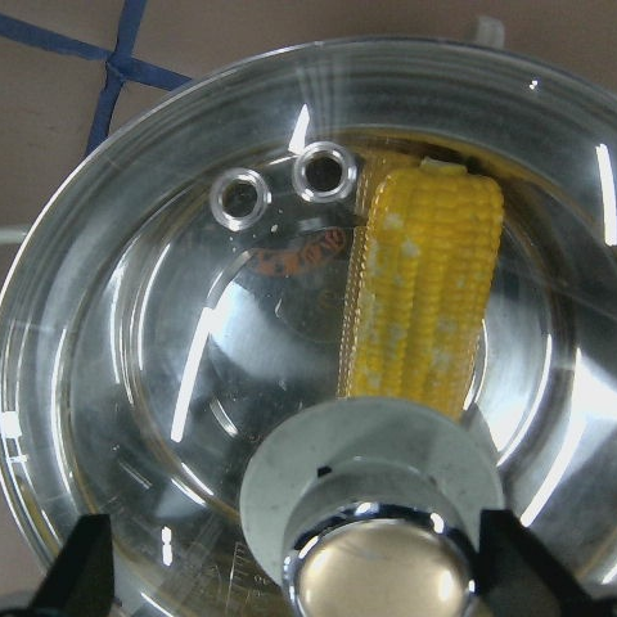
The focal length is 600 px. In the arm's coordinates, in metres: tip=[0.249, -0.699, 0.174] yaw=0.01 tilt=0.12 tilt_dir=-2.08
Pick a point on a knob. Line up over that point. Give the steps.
Knob: at (372, 514)
Spot straight below the gripper: (289, 523)
Error right in the picture: about 0.019 m
Error up in the picture: about 0.014 m
Picture right, in the arm's axes = (cos(yaw), sin(yaw)) = (cos(0.01), sin(0.01)) = (1.000, 0.010)
Picture up, in the arm's axes = (-sin(yaw), cos(yaw)) = (-0.010, 1.000)
Move = error right * picture right + error up * picture up = 0.019 * (1.000, 0.010) + 0.014 * (-0.010, 1.000) = (0.019, 0.014) m
New position = tip + move = (0.249, -0.699) + (0.019, 0.014) = (0.268, -0.685) m
Length of the move = sqrt(0.019^2 + 0.014^2) = 0.024 m
Lined up to begin with (within 0.02 m)? 0.024 >= 0.02, so no
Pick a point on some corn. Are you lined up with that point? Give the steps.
Corn: at (422, 295)
Spot straight below the gripper: (289, 523)
Error right in the picture: about 0.049 m
Error up in the picture: about 0.048 m
Picture right, in the arm's axes = (cos(yaw), sin(yaw)) = (cos(0.01), sin(0.01)) = (1.000, 0.010)
Picture up, in the arm's axes = (-sin(yaw), cos(yaw)) = (-0.010, 1.000)
Move = error right * picture right + error up * picture up = 0.049 * (1.000, 0.010) + 0.048 * (-0.010, 1.000) = (0.049, 0.048) m
New position = tip + move = (0.249, -0.699) + (0.049, 0.048) = (0.298, -0.651) m
Length of the move = sqrt(0.049^2 + 0.048^2) = 0.069 m
Lined up (within 0.02 m)? 0.069 >= 0.02, so no
